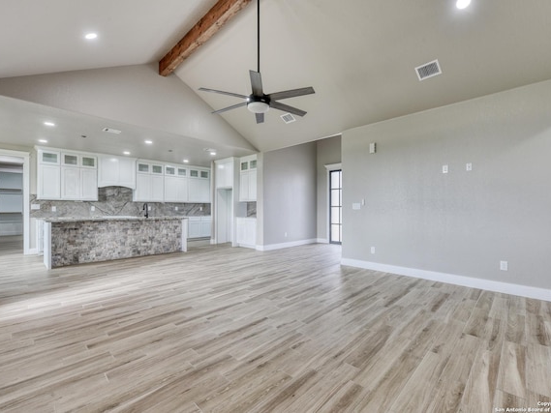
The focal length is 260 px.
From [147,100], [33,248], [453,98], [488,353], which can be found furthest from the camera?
[33,248]

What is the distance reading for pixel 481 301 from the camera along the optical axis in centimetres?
331

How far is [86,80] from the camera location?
4.04 meters

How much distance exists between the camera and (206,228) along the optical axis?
30.6 ft

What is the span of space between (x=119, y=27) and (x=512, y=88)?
5218 millimetres

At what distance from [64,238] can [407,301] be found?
237 inches

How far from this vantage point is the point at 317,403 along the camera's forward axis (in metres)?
1.53

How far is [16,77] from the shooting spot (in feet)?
11.5

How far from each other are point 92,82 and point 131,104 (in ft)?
2.01

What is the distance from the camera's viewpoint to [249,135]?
6.41 m

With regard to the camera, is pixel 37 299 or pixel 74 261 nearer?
pixel 37 299

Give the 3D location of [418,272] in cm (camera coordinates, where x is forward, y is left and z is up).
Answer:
(439, -239, -110)

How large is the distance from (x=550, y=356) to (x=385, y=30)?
362cm

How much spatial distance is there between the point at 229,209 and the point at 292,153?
2808 mm

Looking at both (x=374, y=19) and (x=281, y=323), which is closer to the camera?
(x=281, y=323)

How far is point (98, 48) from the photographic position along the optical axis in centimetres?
350

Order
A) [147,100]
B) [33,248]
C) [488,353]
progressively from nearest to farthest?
1. [488,353]
2. [147,100]
3. [33,248]

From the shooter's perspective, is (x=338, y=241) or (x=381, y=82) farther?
(x=338, y=241)

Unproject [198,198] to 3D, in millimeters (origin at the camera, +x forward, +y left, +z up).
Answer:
(9224, 2812, 279)

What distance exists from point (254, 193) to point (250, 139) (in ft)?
5.02

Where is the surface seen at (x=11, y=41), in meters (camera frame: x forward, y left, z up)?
(2.71, 2.87, 1.80)

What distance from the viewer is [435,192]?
4240 mm

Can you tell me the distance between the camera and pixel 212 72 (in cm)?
476
